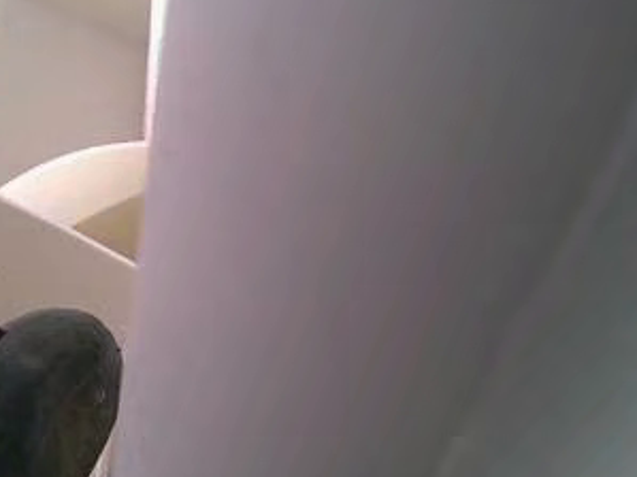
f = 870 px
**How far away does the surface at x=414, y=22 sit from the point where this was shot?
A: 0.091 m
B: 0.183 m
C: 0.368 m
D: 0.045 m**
D

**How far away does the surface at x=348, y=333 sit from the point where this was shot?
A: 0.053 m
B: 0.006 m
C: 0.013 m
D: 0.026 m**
A

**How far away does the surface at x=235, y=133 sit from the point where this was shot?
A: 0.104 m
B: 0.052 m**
B

